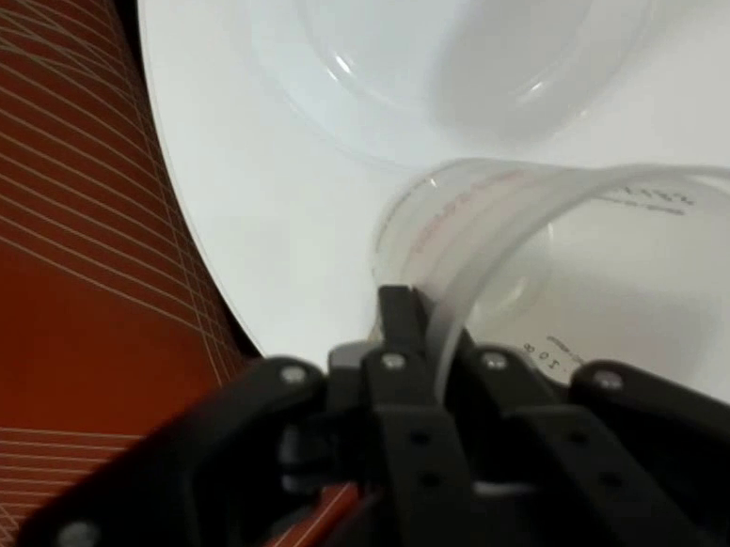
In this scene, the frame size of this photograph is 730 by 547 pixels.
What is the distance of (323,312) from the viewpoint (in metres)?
0.350

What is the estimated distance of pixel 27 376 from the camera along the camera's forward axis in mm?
630

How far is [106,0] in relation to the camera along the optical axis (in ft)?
1.840

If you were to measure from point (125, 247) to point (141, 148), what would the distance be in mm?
94

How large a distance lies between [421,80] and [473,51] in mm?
26

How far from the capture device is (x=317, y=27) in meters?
0.304

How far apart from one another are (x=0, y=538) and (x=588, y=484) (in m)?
0.755

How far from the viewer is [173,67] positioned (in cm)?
30.0

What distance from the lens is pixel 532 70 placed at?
0.327m

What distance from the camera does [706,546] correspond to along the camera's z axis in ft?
0.264

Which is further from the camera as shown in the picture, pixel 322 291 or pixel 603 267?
pixel 322 291

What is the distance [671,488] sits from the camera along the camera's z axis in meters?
0.113

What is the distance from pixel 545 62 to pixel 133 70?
15.12 inches

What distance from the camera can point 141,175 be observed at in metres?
0.601

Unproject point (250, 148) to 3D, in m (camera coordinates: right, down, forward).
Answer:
(-0.054, -0.058, 0.317)

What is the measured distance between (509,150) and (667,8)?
0.304ft

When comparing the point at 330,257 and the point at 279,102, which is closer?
the point at 279,102

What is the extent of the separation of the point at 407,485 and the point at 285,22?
0.256 meters

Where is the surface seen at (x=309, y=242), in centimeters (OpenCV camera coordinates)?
(-2.8, -1.5, 33.7)

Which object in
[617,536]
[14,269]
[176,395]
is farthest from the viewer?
[176,395]

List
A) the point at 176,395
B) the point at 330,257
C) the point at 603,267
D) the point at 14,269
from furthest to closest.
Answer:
1. the point at 176,395
2. the point at 14,269
3. the point at 330,257
4. the point at 603,267

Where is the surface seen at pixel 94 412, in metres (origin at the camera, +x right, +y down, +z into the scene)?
(-0.266, 0.137, 0.656)

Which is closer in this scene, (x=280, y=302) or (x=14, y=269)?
(x=280, y=302)
